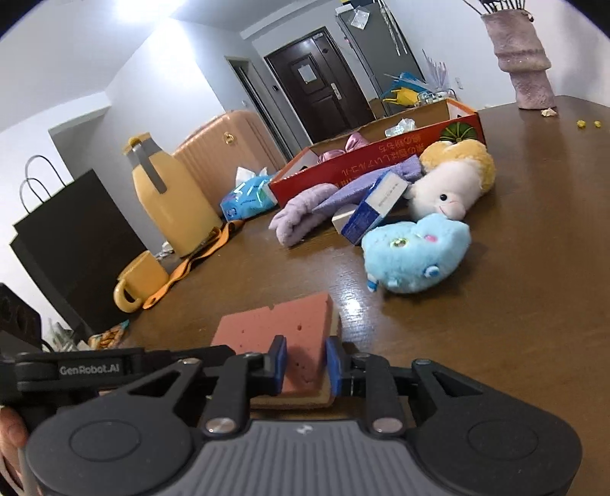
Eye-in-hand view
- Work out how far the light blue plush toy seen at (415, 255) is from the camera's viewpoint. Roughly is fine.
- It's roughly 19cm from the lens.
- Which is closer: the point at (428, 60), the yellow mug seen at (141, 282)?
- Looks like the yellow mug seen at (141, 282).
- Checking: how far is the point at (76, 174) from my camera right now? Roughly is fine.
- The depth is 325cm.
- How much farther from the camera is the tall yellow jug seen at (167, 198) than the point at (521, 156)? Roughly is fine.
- 29cm more distance.
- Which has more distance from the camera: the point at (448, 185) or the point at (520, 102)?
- the point at (520, 102)
